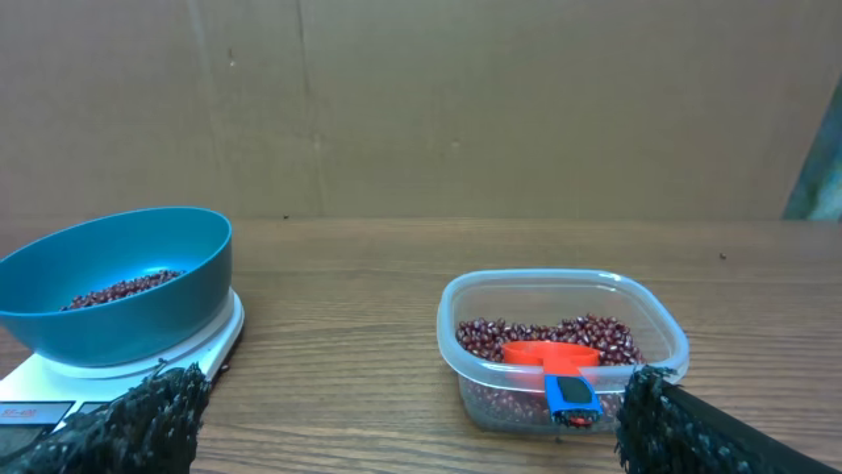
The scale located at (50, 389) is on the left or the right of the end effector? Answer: left
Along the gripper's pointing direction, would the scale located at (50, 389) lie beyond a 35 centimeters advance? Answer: No.
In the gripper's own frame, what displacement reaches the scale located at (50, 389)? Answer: 27.3 centimeters to the left, 16.3 centimeters down, 16.4 centimeters forward.
